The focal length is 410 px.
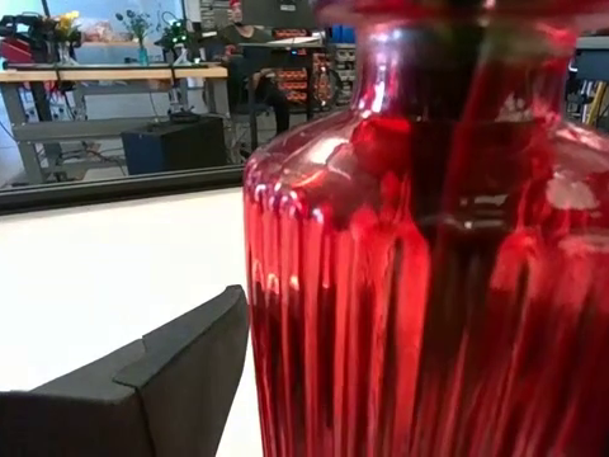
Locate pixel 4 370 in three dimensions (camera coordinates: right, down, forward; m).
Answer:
(-0.127, 0.060, 0.183)

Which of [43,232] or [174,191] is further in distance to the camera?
[174,191]

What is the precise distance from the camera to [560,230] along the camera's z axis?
46 mm

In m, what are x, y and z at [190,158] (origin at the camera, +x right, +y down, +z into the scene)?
(-0.632, -0.395, 2.370)

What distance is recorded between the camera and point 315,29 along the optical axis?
9.860 ft

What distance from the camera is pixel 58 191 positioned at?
1.184 feet

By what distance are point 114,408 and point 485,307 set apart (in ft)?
0.162

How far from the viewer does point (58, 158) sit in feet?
9.106

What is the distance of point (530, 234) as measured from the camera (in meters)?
0.047

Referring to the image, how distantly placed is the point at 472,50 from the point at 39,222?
1.192ft

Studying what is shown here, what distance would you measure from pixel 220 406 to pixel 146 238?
0.784 feet

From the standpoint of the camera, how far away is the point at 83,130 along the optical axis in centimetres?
251.9

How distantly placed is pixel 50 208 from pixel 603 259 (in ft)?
1.317

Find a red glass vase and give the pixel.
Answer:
(459, 254)

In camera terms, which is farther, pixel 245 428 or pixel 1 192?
pixel 1 192

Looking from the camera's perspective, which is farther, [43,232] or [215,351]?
[43,232]

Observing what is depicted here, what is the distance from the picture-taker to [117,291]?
238 millimetres

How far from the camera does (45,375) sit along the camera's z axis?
0.179 metres
